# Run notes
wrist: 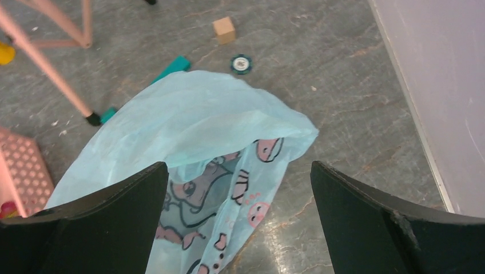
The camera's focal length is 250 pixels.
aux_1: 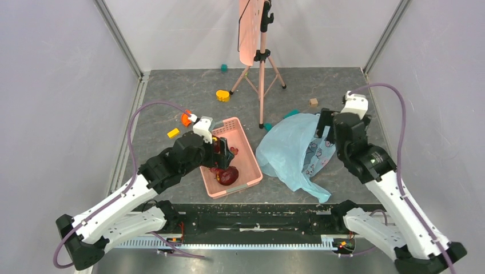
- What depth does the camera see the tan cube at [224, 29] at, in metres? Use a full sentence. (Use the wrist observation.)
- The z-distance from the camera to the tan cube at [224, 29] is 0.426 m.
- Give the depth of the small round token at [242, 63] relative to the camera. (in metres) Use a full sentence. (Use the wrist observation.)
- The distance between the lens and the small round token at [242, 63] is 0.439 m.
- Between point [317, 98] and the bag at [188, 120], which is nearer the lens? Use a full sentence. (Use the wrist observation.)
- In the comparison between the bag at [188, 120] and point [317, 98], the closer to the camera is the bag at [188, 120].
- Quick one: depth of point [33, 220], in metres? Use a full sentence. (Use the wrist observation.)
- By my estimate, point [33, 220] is 0.061 m from the camera.
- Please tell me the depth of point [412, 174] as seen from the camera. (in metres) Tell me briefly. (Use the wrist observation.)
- Measured from the camera, point [412, 174] is 0.390 m away.
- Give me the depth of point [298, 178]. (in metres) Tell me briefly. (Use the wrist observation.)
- The distance from the camera to point [298, 178] is 0.392 m.
